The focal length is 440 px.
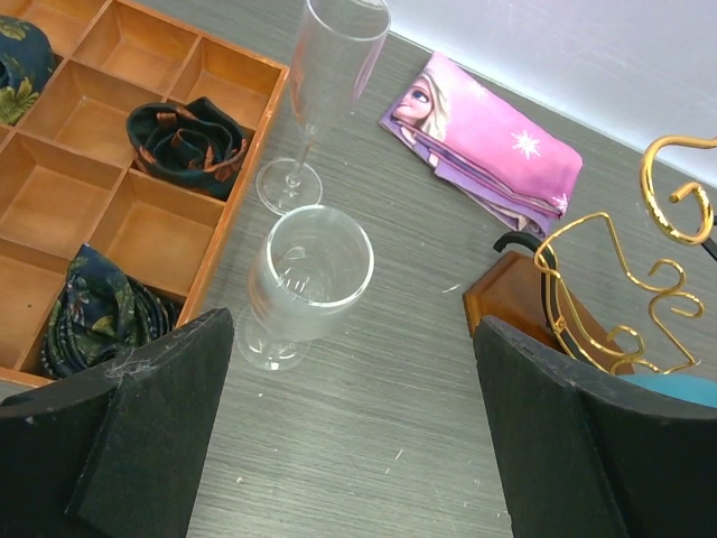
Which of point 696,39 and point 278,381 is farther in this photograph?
point 696,39

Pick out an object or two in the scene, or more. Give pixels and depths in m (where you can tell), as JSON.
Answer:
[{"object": "orange tray", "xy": [157, 241], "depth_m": 0.382}, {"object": "clear wine glass", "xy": [308, 269]}, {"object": "tall clear flute", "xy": [331, 67]}]

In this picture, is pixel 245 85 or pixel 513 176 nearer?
pixel 245 85

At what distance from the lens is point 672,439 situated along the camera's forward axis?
5.8 cm

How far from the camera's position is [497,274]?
47.1cm

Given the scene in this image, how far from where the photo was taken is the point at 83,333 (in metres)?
0.286

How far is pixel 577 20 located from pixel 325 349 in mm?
503

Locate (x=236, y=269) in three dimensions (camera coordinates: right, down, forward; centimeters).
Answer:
(-11.1, -0.1, 39.9)

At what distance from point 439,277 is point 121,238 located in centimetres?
30.4

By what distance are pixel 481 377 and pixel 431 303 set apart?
12.15 inches

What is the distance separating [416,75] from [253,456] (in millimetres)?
480

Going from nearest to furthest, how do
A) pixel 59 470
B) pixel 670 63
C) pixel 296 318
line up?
pixel 59 470, pixel 296 318, pixel 670 63

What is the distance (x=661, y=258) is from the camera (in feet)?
1.913

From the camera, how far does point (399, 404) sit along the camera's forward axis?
400mm

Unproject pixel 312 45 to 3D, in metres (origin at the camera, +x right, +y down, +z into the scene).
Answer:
(-0.029, -0.137, 0.265)

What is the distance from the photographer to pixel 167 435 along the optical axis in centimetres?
9.9

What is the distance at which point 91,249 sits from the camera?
280 millimetres

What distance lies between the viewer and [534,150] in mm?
534
